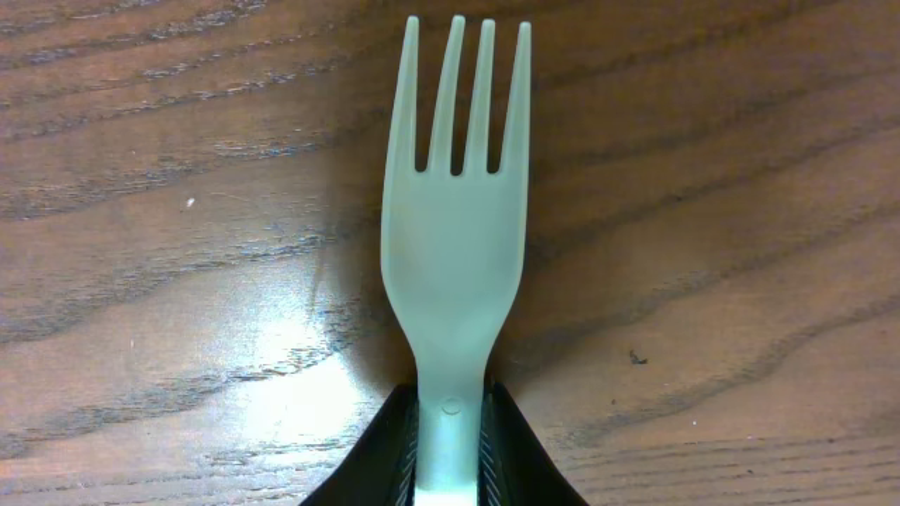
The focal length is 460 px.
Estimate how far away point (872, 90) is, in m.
0.077
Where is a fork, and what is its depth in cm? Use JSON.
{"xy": [452, 215], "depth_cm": 8.3}
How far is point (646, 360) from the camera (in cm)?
9.2
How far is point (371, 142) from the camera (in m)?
0.080
